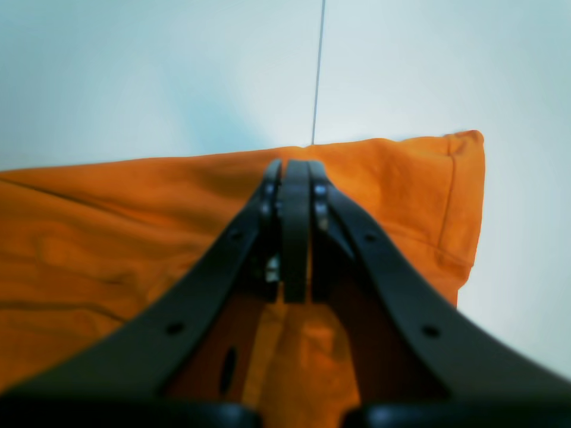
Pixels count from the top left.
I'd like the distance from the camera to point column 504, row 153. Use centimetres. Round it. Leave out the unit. 19
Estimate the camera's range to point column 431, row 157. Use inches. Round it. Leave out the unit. 7
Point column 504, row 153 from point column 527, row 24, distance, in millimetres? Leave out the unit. 86
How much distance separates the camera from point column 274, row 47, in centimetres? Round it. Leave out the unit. 22
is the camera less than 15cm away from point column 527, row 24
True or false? false
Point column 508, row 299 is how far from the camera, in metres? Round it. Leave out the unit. 0.18
